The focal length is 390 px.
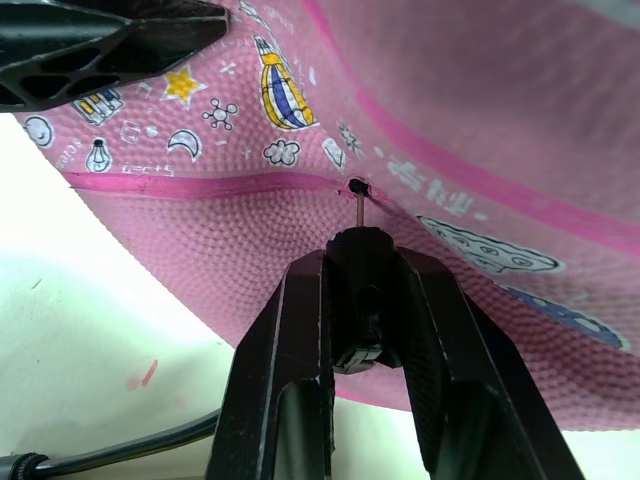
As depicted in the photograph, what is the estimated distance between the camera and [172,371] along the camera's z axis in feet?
0.681

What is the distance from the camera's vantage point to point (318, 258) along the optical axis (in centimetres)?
8.7

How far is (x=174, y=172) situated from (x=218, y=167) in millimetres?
11

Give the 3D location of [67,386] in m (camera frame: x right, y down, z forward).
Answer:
(-0.148, 0.087, 0.225)

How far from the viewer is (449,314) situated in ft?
0.219

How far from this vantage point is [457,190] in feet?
0.211

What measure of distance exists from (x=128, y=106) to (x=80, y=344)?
186mm

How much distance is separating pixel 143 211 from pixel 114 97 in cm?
3.0

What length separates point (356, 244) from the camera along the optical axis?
89 mm

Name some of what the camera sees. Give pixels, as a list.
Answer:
- thin metal needle (360,207)

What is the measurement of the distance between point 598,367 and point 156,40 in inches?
4.70

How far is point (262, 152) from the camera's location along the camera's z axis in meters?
0.107

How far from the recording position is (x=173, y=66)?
0.097 metres

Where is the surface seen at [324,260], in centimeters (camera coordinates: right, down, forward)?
(0.1, 0.5, 8.9)

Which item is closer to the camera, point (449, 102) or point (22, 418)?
point (449, 102)

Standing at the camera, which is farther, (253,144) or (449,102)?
(253,144)

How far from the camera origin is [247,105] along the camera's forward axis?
10.2 centimetres

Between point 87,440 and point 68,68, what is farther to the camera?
point 87,440
